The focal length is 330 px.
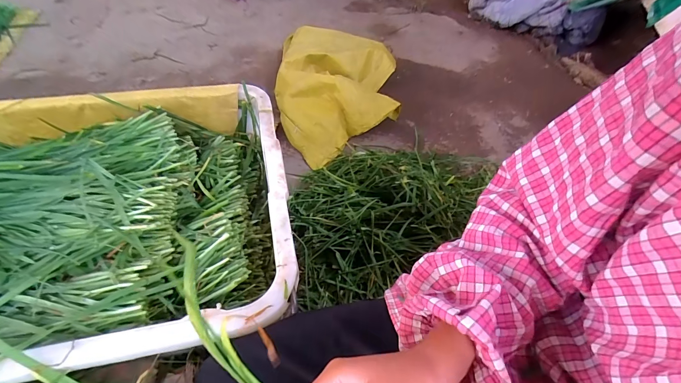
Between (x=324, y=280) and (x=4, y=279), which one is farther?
(x=324, y=280)

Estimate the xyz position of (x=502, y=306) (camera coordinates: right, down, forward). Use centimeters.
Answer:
(12.1, 8.6, 24.2)

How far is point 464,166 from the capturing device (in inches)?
40.83

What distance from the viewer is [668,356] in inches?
7.41

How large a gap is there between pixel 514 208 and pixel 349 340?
7.92 inches

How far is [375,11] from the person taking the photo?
169.6 centimetres

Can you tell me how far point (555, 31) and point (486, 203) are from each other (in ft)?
5.77

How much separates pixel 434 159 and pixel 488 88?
0.57m

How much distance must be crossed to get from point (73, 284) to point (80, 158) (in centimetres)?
23.2

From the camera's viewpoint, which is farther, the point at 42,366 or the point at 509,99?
the point at 509,99

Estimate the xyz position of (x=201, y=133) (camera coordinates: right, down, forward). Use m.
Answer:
(-0.283, -0.119, 0.666)

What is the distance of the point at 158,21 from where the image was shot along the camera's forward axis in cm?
151.7

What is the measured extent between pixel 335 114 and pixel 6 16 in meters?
1.58

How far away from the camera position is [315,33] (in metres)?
1.21

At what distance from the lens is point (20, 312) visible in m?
0.39

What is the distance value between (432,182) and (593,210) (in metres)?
0.68

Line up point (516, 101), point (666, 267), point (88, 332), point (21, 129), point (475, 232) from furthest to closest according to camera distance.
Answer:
point (516, 101) → point (21, 129) → point (88, 332) → point (475, 232) → point (666, 267)

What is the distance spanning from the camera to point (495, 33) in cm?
165.5

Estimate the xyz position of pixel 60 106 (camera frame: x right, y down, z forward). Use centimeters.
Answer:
(-49.6, -15.1, 58.0)

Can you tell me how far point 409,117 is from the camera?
1175mm

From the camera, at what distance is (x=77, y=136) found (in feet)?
1.92

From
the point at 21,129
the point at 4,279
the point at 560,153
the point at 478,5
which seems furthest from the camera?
the point at 478,5

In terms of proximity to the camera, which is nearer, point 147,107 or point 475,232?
point 475,232
